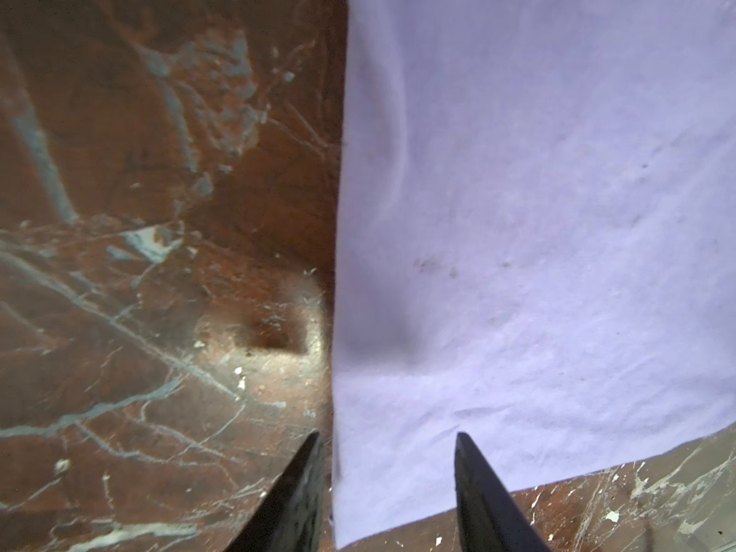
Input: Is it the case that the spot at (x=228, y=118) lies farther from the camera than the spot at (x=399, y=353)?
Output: No
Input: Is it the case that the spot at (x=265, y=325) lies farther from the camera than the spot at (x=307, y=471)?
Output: Yes
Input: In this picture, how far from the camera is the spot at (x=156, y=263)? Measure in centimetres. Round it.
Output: 9 centimeters
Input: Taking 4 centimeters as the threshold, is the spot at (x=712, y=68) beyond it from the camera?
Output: Yes
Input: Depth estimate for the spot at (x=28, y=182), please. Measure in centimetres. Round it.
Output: 8 centimeters
